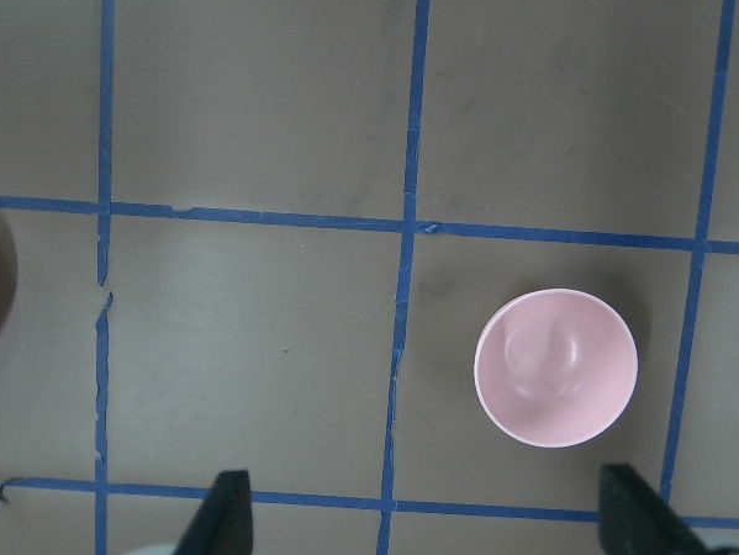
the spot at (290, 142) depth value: 17.8 inches
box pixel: not in the image
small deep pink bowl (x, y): (555, 368)
